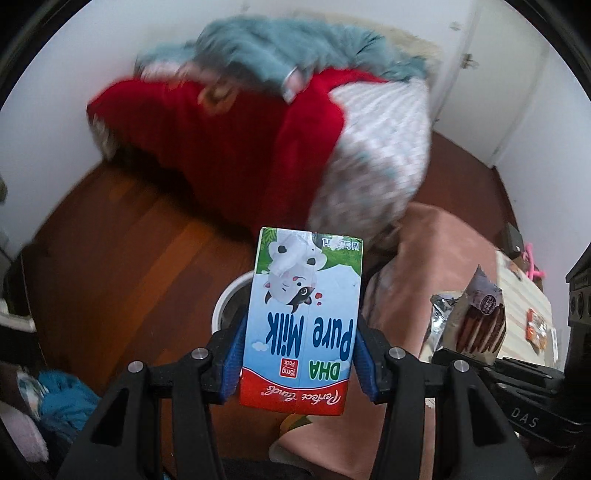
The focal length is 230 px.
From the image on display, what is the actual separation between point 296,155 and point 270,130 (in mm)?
91

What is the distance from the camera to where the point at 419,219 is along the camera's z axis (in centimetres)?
48.6

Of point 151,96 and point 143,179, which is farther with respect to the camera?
point 143,179

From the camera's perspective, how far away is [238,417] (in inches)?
20.70

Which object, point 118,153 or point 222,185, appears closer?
point 222,185

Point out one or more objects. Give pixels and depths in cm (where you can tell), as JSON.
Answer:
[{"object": "orange snack packet", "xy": [536, 329]}, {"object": "blue cloth", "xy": [63, 403]}, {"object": "wrapper", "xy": [477, 321]}, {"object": "white round bin", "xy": [226, 301], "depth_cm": 45.8}]

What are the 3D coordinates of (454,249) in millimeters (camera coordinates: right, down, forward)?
(326, -1, 390)

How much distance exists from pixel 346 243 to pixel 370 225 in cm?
43.6

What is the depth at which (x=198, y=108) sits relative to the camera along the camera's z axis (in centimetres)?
51.9

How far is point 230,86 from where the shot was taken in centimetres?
50.8

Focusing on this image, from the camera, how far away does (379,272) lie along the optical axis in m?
0.589

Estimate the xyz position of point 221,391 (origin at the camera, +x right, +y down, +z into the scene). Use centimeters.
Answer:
(-2.6, 4.8, 6.3)

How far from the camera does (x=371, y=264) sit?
679mm

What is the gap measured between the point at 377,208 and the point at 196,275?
2.069ft

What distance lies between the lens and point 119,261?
0.718 metres

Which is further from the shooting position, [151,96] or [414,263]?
[151,96]

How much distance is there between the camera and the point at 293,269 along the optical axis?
0.103m

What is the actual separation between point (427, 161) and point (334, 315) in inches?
23.00
